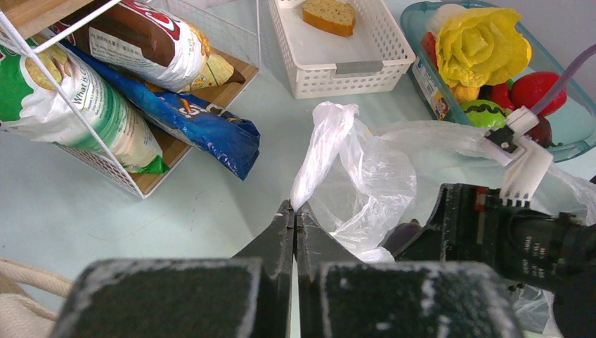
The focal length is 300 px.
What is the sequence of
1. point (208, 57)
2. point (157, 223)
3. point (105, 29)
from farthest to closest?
point (208, 57) → point (157, 223) → point (105, 29)

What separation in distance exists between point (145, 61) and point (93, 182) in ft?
0.68

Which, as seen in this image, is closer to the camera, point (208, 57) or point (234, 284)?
point (234, 284)

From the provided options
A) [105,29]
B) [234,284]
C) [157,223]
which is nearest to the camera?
[234,284]

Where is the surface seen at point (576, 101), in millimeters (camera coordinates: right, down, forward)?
(464, -115, 503)

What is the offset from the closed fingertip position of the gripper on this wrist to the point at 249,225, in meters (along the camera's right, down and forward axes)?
(-0.067, 0.058, 0.264)

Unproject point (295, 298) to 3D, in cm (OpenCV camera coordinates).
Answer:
(-0.1, 3.5, 8.1)

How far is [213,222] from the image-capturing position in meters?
0.41

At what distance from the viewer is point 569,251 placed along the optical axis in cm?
20.8

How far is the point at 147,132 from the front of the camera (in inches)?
15.68

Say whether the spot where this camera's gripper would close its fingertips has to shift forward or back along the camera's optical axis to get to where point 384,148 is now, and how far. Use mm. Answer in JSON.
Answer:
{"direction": "forward", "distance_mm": 72}

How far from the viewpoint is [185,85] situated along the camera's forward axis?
17.11 inches

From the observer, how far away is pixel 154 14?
0.33 metres

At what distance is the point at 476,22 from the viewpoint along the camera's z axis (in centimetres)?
45.7

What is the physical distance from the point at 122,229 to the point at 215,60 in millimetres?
272

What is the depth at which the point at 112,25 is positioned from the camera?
0.966 feet

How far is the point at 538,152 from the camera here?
25.3cm

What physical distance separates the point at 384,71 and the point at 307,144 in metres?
0.18

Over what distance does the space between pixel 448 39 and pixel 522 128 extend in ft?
0.91

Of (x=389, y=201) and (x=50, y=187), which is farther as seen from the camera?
(x=50, y=187)

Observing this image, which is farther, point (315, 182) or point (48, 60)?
point (48, 60)

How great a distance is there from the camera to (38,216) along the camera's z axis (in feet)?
1.27

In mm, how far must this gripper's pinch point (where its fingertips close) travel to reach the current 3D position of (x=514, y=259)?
195

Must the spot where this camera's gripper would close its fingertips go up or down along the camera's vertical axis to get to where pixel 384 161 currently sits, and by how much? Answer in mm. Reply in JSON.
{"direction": "up", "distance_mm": 25}

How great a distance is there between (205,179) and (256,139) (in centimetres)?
9.8

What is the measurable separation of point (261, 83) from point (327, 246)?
1.620 feet

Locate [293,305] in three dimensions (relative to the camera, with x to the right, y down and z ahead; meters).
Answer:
(-0.002, 0.037, 0.082)
